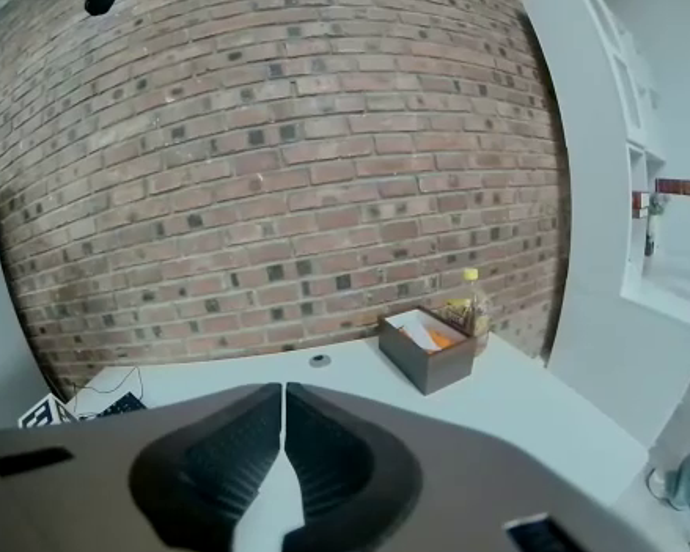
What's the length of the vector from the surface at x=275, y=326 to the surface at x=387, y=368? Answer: about 0.315 m
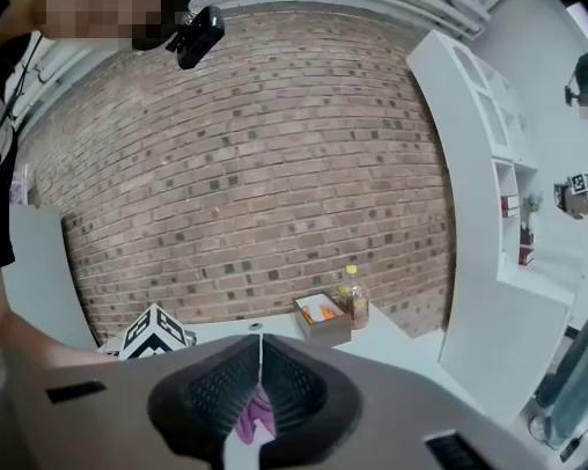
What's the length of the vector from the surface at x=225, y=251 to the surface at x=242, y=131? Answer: about 0.506 m
